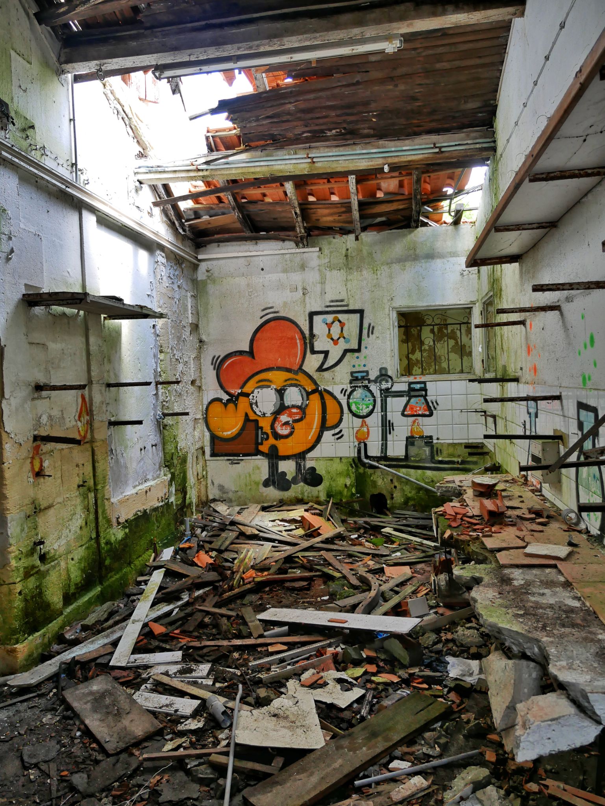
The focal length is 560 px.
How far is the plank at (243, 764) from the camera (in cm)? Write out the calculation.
Opposite edges: (208, 758), (277, 772)
Real size ≈ 27.1 cm
Apparent size = √((277 − 208)² + (772 − 758)²) = 70 px
Distance from the camera = focal length × real size / apparent size = 560 × 27.1 / 70 = 216.8 cm
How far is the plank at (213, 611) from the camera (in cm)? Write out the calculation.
Opposite edges: (195, 606), (237, 614)
Real size ≈ 27.0 cm
Apparent size = √((237 − 195)² + (614 − 606)²) = 43 px
Distance from the camera = focal length × real size / apparent size = 560 × 27.0 / 43 = 351.6 cm
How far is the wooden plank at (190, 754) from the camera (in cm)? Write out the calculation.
Opposite edges: (141, 757), (229, 751)
Real size ≈ 35.6 cm
Apparent size = √((229 − 141)² + (757 − 751)²) = 88 px
Distance from the camera = focal length × real size / apparent size = 560 × 35.6 / 88 = 226.5 cm
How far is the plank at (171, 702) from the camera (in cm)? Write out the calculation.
Opposite edges: (133, 695), (199, 706)
Real size ≈ 31.5 cm
Apparent size = √((199 − 133)² + (706 − 695)²) = 67 px
Distance from the camera = focal length × real size / apparent size = 560 × 31.5 / 67 = 263.3 cm
